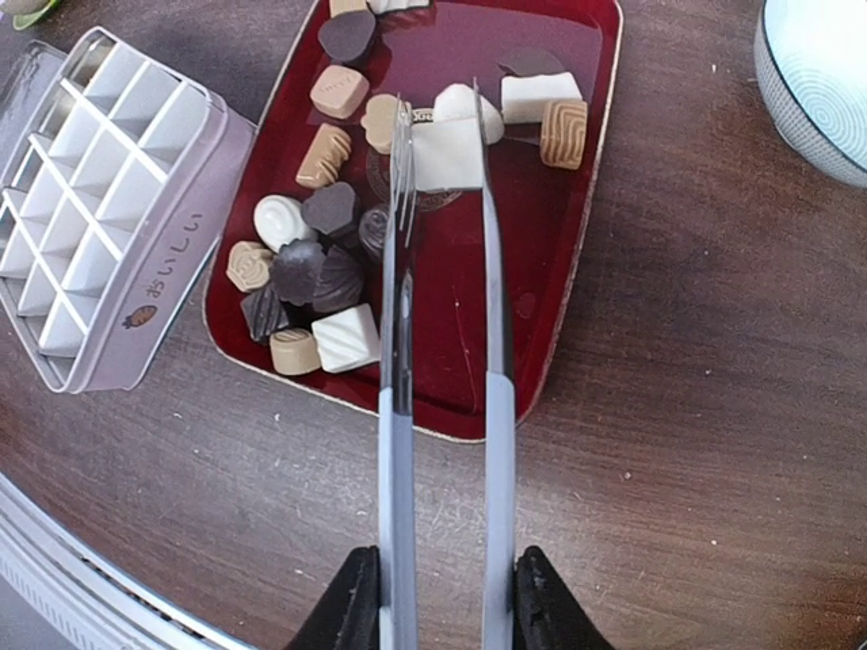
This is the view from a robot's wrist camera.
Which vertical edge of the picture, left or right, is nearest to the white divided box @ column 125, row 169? left
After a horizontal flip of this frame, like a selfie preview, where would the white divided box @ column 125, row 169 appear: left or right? right
